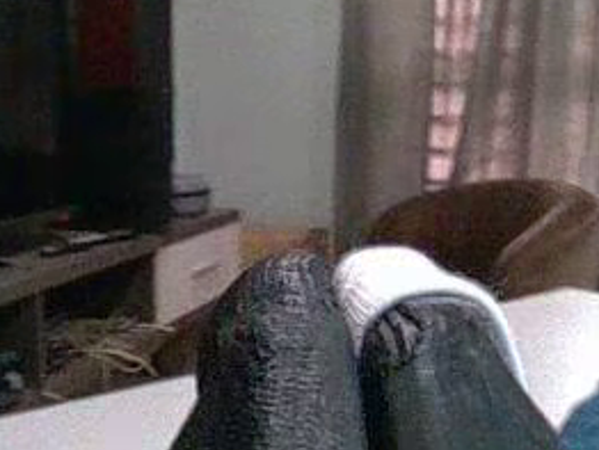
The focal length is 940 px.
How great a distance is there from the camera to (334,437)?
0.066 metres

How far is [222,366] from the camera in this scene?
75 mm

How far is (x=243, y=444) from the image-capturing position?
0.211 feet

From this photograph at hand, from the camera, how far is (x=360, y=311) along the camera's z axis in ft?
0.271

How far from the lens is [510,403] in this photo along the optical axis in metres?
0.071

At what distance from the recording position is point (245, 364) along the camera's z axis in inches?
2.83

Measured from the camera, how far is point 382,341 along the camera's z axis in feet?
0.257
